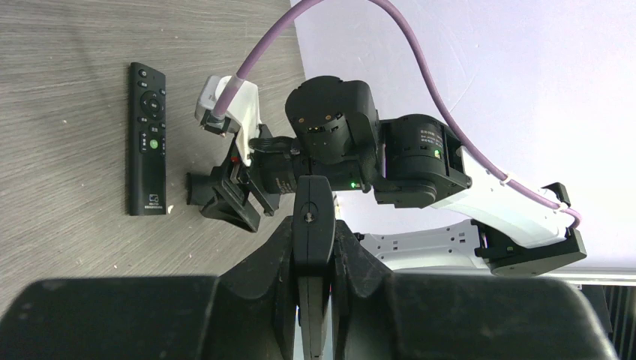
The width of the remote control at [146, 142] is 1.4 inches.
In the real world, the longest dimension of the remote control at [146, 142] is about 5.8 inches.
